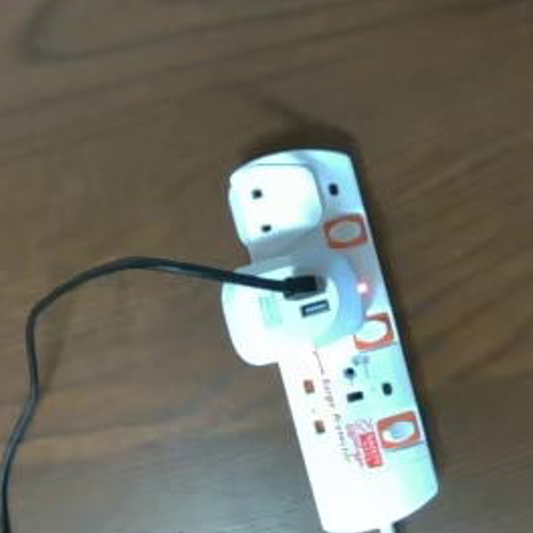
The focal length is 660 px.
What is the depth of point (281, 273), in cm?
32.1
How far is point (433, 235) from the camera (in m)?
0.36
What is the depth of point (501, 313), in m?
0.36
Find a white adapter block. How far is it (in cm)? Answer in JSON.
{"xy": [324, 334], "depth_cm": 31.8}
